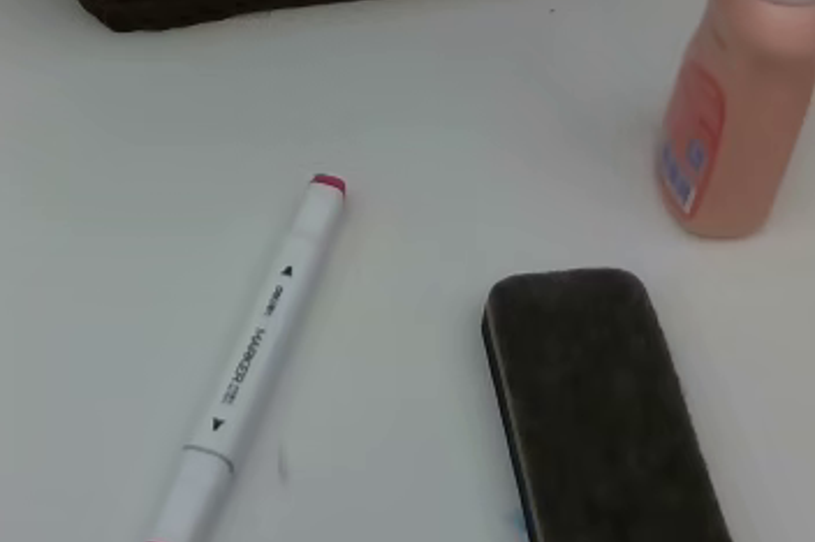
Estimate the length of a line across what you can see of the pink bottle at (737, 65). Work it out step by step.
True size ≈ 4.0 cm
Edges: (687, 50), (814, 88)
Size in pixels = √((814 − 687)² + (88 − 50)²) = 133 px
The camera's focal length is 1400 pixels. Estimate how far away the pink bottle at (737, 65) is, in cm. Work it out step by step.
Distance = focal length × true size / size in pixels = 1400 × 4.0 / 133 = 42.1 cm
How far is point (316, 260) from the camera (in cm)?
47.9
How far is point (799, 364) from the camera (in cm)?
46.0
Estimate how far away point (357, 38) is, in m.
0.553
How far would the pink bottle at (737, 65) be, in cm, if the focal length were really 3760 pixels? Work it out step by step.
Distance = focal length × true size / size in pixels = 3760 × 4.0 / 133 = 113.1 cm
